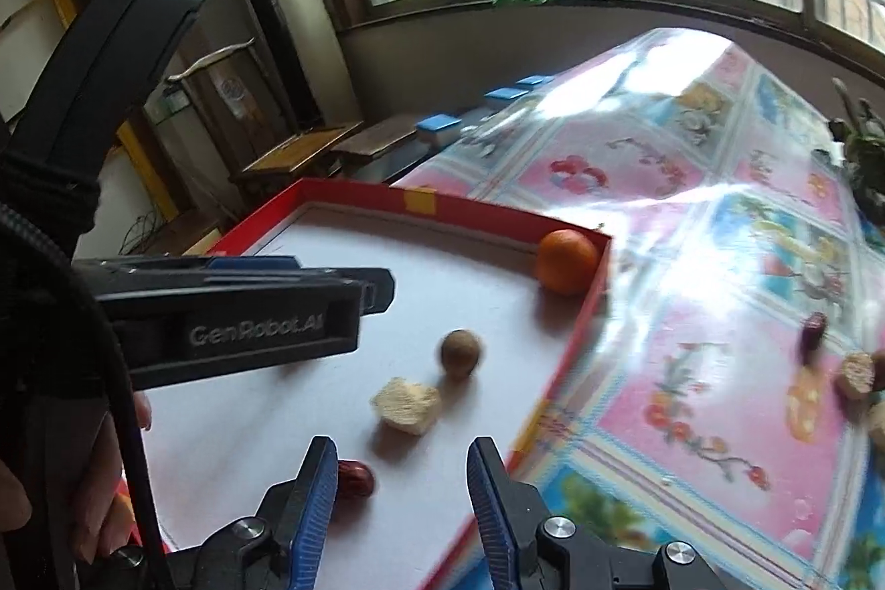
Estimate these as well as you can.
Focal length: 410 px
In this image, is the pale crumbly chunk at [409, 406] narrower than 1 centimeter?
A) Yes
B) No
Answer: B
